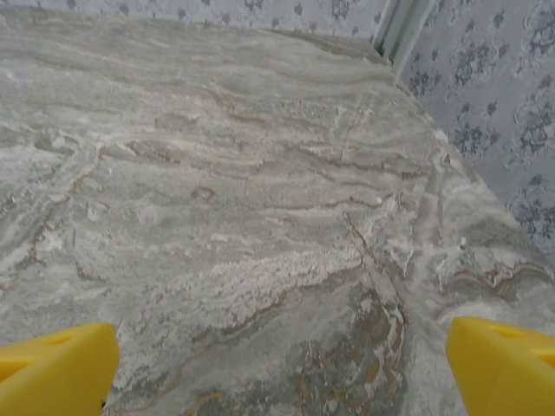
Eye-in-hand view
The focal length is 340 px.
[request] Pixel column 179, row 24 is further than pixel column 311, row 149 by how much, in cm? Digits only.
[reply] 10.1
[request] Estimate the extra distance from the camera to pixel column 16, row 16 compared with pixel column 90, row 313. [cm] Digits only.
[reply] 16.0
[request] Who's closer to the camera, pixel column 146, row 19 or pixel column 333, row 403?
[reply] pixel column 333, row 403
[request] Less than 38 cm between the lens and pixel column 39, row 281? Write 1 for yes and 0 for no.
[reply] 1
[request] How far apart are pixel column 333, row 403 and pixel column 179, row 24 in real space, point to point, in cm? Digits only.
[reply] 38.9
